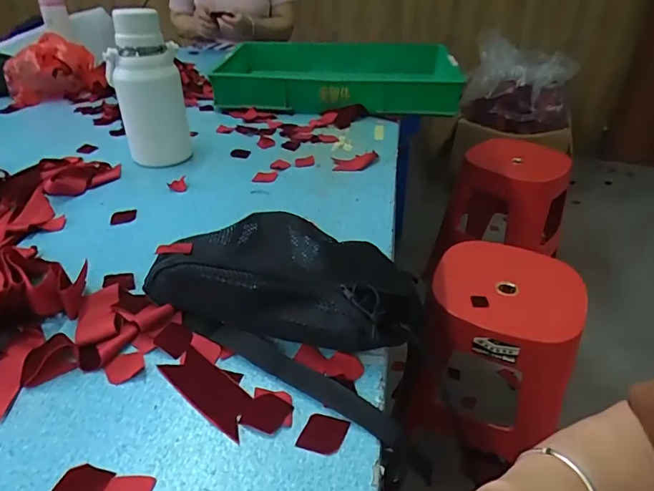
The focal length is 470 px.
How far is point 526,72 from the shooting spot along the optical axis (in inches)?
66.01

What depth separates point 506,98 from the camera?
171.1 cm

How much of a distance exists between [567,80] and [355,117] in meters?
1.299

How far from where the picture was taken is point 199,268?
440 mm

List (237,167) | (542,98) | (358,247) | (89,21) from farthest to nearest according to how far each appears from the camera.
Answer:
(542,98) → (89,21) → (237,167) → (358,247)

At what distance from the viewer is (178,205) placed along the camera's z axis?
0.677 metres

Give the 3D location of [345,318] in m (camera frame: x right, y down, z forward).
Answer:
(0.016, 0.065, 0.416)

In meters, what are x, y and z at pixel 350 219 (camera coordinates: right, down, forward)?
(0.033, -0.036, 0.649)

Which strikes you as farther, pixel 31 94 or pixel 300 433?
pixel 31 94

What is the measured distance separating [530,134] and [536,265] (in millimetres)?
978

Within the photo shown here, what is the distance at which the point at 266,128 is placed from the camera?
3.054ft

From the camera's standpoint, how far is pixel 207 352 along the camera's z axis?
44.1 cm

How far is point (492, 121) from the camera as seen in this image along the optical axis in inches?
69.60

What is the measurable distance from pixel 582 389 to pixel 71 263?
4.460ft

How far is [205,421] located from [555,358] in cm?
67.3

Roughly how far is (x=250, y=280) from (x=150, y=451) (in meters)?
0.158

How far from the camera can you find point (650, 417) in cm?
29.1

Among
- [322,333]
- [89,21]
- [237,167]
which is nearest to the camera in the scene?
[322,333]

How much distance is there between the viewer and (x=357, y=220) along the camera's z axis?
647mm

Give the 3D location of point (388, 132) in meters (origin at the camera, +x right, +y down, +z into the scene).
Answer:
(0.123, -0.225, 0.931)

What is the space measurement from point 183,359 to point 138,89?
1.528 feet

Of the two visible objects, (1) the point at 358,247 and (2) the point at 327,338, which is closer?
(2) the point at 327,338

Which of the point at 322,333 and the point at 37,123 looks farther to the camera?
the point at 37,123
